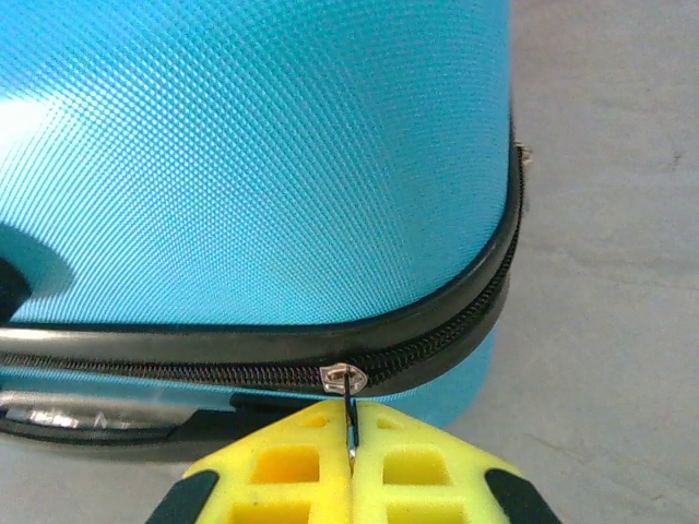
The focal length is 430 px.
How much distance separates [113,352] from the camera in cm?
10.4

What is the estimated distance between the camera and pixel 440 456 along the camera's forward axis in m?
0.070

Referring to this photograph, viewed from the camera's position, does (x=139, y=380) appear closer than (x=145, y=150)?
No

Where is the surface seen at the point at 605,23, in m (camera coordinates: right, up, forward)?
(0.236, 0.217, 0.385)

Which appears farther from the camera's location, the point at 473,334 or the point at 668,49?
the point at 668,49

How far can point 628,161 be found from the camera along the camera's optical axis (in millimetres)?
276

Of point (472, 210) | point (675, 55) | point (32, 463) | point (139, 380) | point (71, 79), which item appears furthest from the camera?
point (675, 55)

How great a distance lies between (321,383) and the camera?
10.0 centimetres

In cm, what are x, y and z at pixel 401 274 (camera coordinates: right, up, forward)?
(1.2, -0.2, 8.8)

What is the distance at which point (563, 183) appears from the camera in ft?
0.907

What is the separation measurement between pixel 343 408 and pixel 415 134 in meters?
0.054

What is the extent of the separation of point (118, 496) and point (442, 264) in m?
0.217

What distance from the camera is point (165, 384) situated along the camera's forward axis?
4.45 inches

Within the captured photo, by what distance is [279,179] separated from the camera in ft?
0.233

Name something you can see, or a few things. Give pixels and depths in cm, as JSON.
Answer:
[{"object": "slider", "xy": [342, 377], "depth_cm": 9.8}]

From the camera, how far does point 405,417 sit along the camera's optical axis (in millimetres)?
81

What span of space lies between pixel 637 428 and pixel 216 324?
0.183 metres

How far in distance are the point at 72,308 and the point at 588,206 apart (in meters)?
0.270
